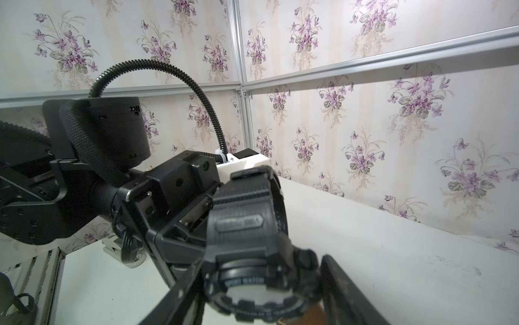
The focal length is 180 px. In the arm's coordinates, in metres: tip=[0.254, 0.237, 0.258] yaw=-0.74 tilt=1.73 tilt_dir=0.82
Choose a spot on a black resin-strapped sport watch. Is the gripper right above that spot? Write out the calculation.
Black resin-strapped sport watch: pixel (250, 247)
Going straight down, the gripper lands: below the image
Offset right in the image: about -0.002 m
Offset up in the image: about -0.015 m (as if seen from straight overhead; perspective puts the point's pixel above the landing spot)
Image right, in the arm's axes = (cos(yaw), sin(yaw)) = (cos(-0.74), sin(-0.74)) = (0.738, -0.674)
Image up, in the arm's axes = (-sin(yaw), cos(yaw)) = (0.674, 0.738)
Move = offset right * image right + offset up * image up = -0.002 * (0.738, -0.674) + (-0.015) * (0.674, 0.738) = (-0.012, -0.010) m
New position = tip + move = (0.254, 0.237) + (-0.012, -0.010) = (0.242, 0.227) m
Length of the move = sqrt((-0.012)^2 + (-0.010)^2) = 0.016 m
Lined up (within 0.02 m)? 0.016 < 0.02, so yes
